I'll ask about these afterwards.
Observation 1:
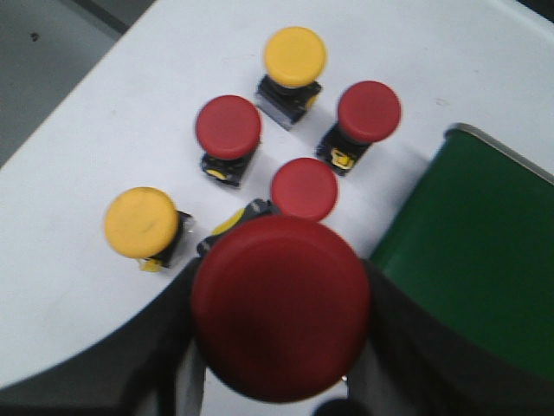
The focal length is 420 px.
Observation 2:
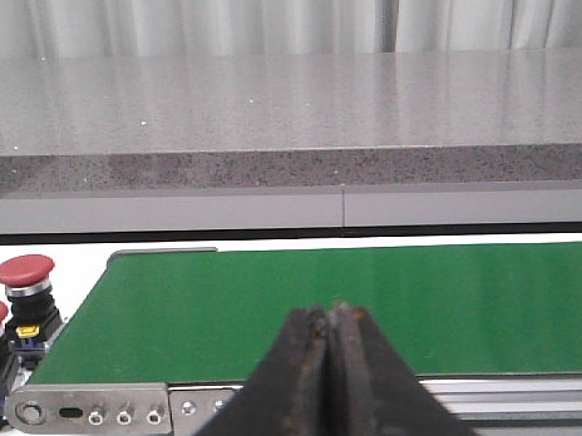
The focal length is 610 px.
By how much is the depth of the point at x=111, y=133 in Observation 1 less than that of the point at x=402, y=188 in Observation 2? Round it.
29 centimetres.
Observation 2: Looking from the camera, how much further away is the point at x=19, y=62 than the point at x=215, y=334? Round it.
Roughly 70 centimetres.
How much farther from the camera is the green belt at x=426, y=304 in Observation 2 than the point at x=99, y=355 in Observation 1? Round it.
30 centimetres.
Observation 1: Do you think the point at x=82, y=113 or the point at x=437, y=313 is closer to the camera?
The point at x=437, y=313.
